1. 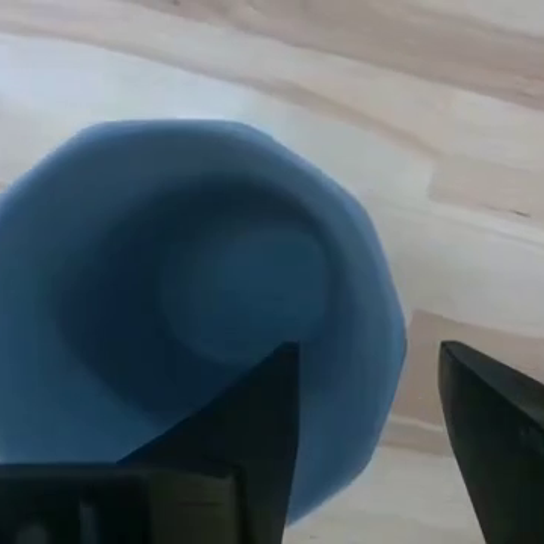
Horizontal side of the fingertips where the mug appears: left
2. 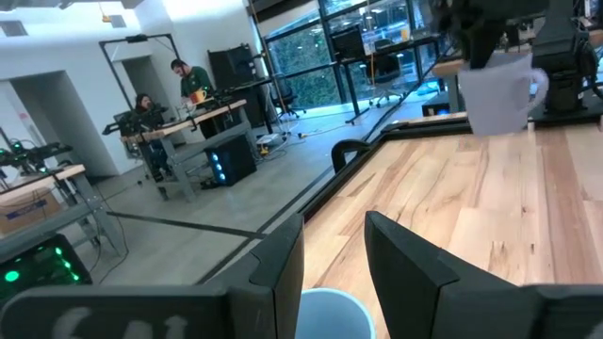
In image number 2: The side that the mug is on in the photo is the right.
